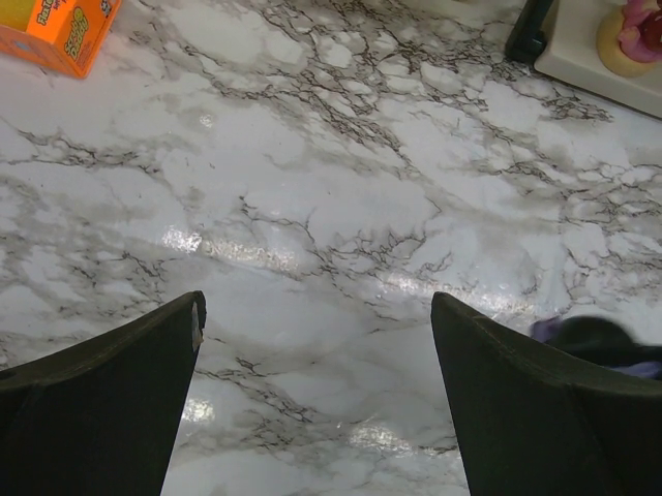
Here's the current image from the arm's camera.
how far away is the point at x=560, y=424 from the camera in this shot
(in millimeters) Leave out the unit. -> 65
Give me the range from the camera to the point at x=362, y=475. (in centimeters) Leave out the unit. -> 29.4
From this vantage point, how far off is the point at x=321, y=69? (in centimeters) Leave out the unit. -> 33.2
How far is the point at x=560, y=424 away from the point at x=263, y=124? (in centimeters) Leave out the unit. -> 29.9
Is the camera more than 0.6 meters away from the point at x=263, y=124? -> no
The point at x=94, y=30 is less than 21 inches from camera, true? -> yes
